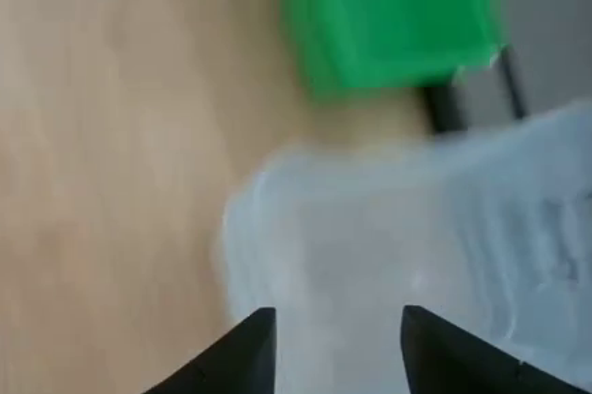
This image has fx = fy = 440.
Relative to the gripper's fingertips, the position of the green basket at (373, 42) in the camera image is higher.
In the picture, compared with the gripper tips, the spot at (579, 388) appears lower.
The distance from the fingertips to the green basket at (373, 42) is 25 cm.
